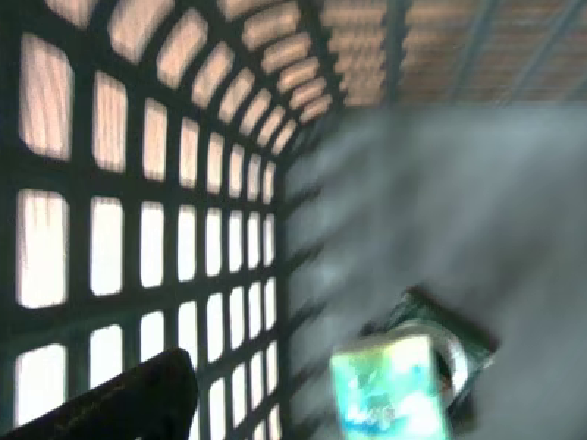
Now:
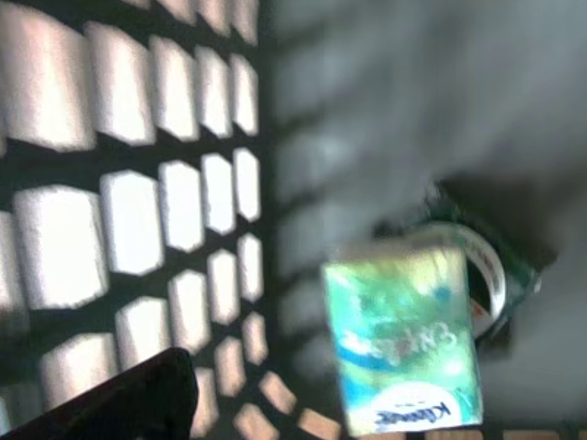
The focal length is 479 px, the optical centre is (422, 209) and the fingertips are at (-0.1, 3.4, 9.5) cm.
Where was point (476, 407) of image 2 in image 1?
out of view
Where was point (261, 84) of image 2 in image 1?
[277, 231]
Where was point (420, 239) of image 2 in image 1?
[397, 332]
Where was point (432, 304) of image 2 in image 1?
[409, 378]
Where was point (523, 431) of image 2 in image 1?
out of view
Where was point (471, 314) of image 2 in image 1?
[441, 388]
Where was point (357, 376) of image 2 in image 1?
out of view
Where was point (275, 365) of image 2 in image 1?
out of view
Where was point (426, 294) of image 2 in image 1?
[404, 370]
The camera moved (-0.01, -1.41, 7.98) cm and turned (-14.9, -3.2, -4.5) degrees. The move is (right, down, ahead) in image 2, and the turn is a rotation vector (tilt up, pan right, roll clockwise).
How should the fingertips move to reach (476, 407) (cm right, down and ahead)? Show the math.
In image 1: out of view, so can't triangulate
Depth ≈ 18.4 cm
Right of the camera = (x - centre x) × depth / focal length = (476 - 422) × 18.4 / 479 = 2.1 cm
Down from the camera = (y - centre y) × depth / focal length = (407 - 209) × 18.4 / 479 = 7.6 cm
Offset = (right, down, depth) - fingertips = (2.1, 7.6, 18.4) - (-0.1, 3.4, 9.5) = (2.2, 4.2, 8.9) cm
Would closing now pinch that exact spot? no
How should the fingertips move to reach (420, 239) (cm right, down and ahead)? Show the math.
In image 1: (397, 332)
Lens distortion: small
Corrected for the turn = (397, 332) rotated by (14.9, 3.2, 4.5) degrees = (420, 204)
Shift in y = 204 - 239 = -35 px
Pixels from centre = 204 - 209 = -5 px
Depth = (focal length × move down - pixels from centre × move ahead) / shift = (479 × (-1.41) - (-5) × 7.98) / (-35) = (-675.39 - (-39.9)) / (-35) = -635.49 / (-35) = 18.2 cm
Right of the camera = (x - centre x) × depth / focal length = (420 - 422) × 18.2 / 479 = -0.1 cm
Down from the camera = (y - centre y) × depth / focal length = (239 - 209) × 18.2 / 479 = 1.1 cm
Offset = (right, down, depth) - fingertips = (-0.1, 1.1, 18.2) - (-0.1, 3.4, 9.5) = (0.0, -2.3, 8.7) cm
Would closing now pinch that exact spot? no
